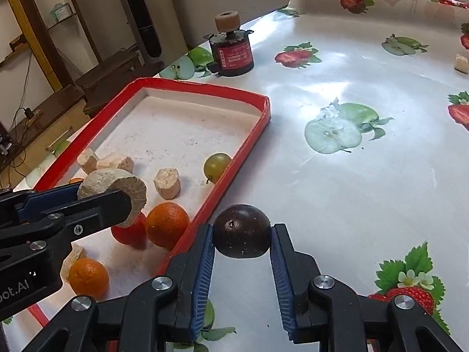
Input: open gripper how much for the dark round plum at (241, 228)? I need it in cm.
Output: 2.5 cm
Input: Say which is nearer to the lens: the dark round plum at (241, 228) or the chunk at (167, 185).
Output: The dark round plum
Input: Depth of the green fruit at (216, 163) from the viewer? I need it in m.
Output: 0.239 m
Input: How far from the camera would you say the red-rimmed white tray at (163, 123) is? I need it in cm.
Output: 32.4 cm
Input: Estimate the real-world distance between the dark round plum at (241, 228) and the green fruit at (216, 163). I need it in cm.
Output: 12.9 cm
